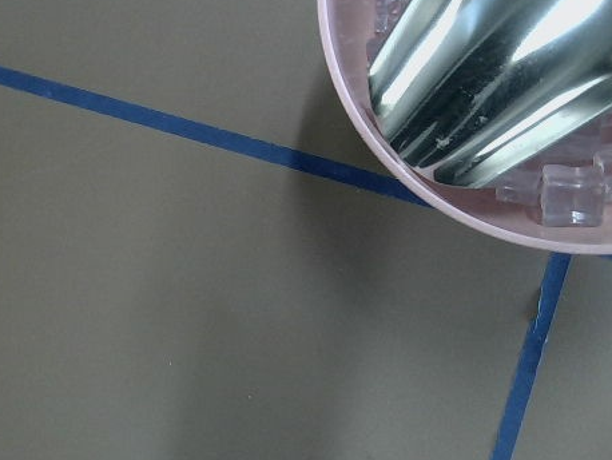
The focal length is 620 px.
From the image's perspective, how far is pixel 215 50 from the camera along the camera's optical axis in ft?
1.112

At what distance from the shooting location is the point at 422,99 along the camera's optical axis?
26.2 centimetres

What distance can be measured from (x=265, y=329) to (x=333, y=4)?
16.9 cm

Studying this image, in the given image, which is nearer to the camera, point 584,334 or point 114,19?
point 584,334

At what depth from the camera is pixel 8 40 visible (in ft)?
1.151

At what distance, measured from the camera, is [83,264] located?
34.1 centimetres

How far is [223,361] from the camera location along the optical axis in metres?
0.332

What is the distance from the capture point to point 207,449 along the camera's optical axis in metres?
0.331

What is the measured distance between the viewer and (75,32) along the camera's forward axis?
13.67 inches

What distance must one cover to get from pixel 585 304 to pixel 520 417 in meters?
0.067

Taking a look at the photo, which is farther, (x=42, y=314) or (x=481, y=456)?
(x=42, y=314)

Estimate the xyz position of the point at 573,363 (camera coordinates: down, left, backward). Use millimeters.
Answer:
(68, -136, -314)

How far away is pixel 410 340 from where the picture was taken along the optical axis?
1.059ft

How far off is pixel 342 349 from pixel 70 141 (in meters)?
0.190

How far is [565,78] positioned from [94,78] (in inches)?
9.59

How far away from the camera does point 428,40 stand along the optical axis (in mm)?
256

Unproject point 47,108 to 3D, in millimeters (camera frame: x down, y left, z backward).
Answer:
(-68, 145, -347)

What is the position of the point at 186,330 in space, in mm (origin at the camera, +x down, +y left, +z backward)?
(55, 65, -334)

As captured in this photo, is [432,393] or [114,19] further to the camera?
[114,19]

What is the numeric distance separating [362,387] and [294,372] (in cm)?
3.7

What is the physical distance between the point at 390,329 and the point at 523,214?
93mm
